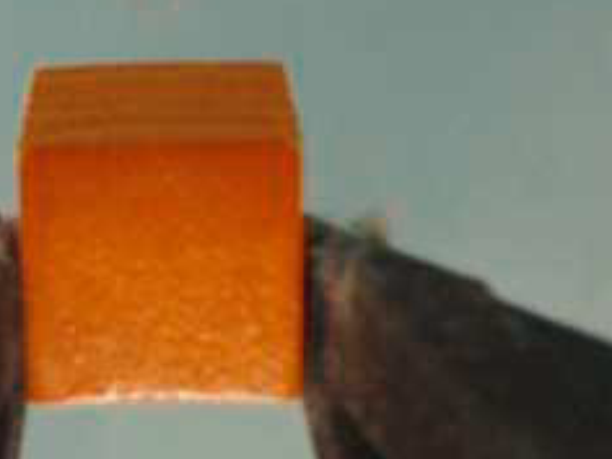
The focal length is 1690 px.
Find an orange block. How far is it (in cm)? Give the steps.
Pixel: (162, 198)
Opposite edges: (22, 233), (302, 229)
Apparent size = √((302 − 22)² + (233 − 229)²) = 280 px
Physical size ≈ 2.3 cm
Depth = focal length × physical size / apparent size = 1690 × 2.3 / 280 = 13.9 cm
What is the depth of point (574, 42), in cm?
42.5
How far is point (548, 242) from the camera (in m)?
0.44
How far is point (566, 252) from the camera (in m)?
0.44
